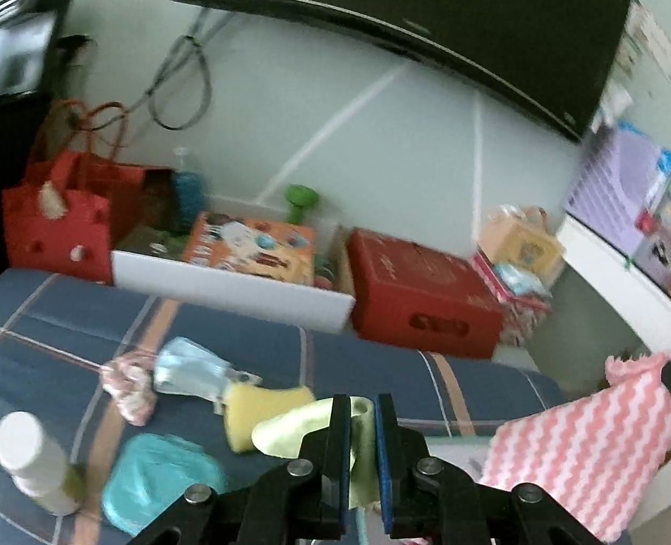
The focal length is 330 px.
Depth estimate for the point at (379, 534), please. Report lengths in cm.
23.5

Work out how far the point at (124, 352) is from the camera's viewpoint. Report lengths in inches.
13.0

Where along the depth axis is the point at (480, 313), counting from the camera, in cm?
63.4

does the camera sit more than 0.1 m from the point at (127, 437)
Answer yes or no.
Yes.

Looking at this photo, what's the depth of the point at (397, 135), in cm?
69.0

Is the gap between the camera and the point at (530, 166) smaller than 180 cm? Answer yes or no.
Yes.

